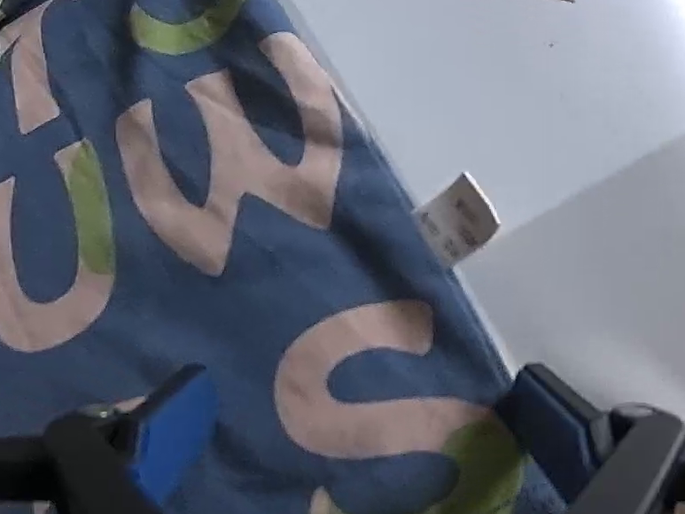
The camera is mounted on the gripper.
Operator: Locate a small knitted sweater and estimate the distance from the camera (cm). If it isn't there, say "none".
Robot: none
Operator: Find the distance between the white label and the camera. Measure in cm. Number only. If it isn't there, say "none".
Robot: 18.4
